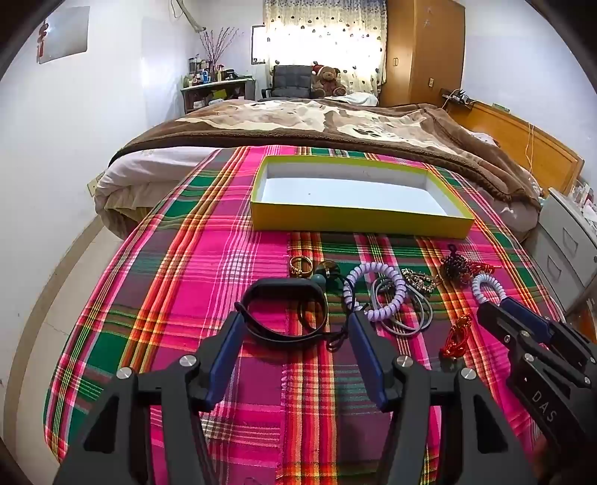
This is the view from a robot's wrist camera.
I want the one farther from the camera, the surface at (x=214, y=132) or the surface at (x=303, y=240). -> The surface at (x=214, y=132).
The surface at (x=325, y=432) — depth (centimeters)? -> About 10.6 centimeters.
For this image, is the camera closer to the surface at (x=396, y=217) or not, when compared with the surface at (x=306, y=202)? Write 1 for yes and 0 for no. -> 1
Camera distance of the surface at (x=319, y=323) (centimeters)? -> About 16.5 centimeters.
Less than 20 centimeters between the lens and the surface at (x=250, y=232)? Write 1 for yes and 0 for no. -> 0
